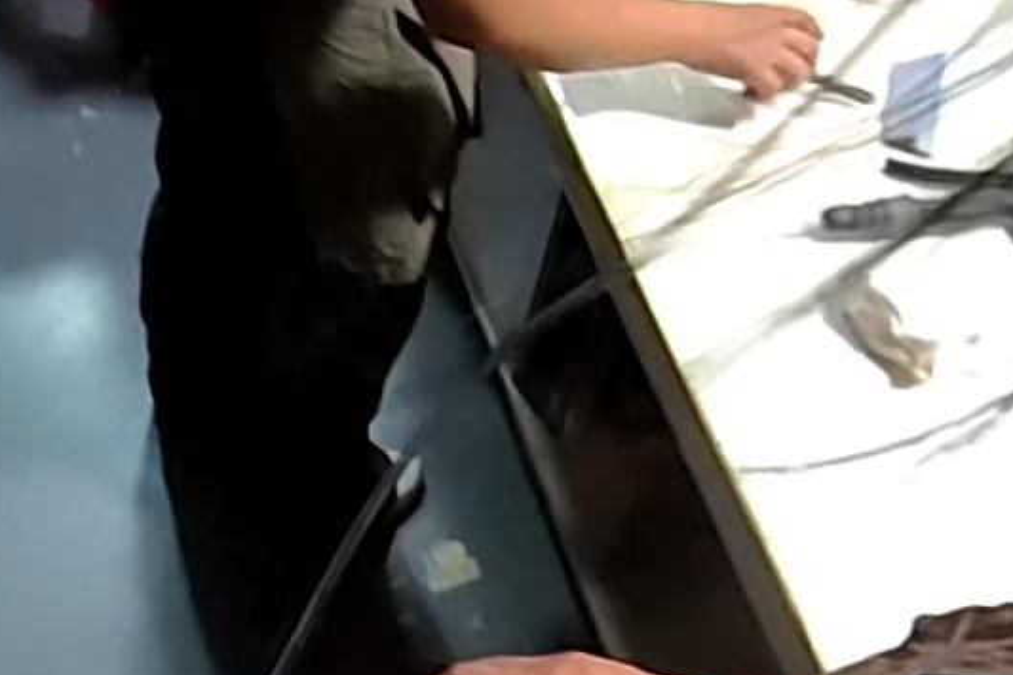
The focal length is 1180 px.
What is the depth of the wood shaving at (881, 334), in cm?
80.6
